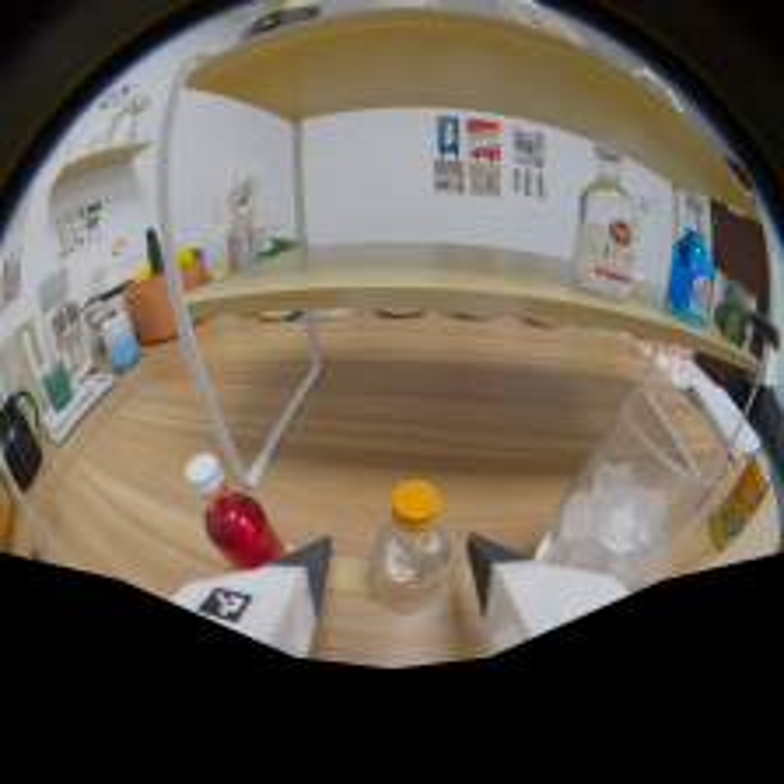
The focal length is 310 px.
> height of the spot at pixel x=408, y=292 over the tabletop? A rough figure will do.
It's 16 cm up.
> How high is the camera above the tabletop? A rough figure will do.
It's 19 cm up.
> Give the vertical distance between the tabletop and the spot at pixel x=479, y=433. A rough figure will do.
It's 0 cm up.
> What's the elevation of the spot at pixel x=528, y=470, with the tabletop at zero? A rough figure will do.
Its height is 0 cm.
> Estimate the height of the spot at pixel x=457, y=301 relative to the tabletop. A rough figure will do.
Its height is 15 cm.
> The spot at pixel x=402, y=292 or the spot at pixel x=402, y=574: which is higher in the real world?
It's the spot at pixel x=402, y=292.
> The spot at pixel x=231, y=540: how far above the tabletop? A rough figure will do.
It's 6 cm up.
